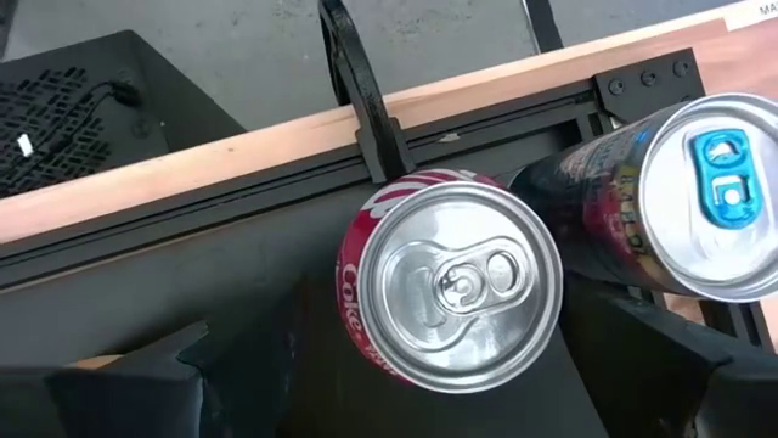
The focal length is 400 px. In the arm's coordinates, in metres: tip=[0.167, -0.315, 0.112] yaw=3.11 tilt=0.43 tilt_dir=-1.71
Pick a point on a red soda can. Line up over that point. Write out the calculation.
Red soda can: pixel (462, 286)
Where the gripper would land: (432, 286)
Offset right in the picture ≈ 0.006 m
Offset up in the picture ≈ 0.002 m
Picture right, in the arm's axes = (cos(yaw), sin(yaw)) = (cos(3.11), sin(3.11)) = (-1.000, 0.032)
Picture up, in the arm's axes = (-sin(yaw), cos(yaw)) = (-0.032, -1.000)
Move = offset right × picture right + offset up × picture up = 0.006 × (-1.000, 0.032) + 0.002 × (-0.032, -1.000) = (-0.006, -0.002) m
Target = tip + move = (0.167, -0.315) + (-0.006, -0.002) = (0.161, -0.317) m
Length of the move = √((-0.006)² + (-0.002)²) = 0.006 m
Lined up to begin with (within 0.02 m)? 0.006 < 0.02, so yes
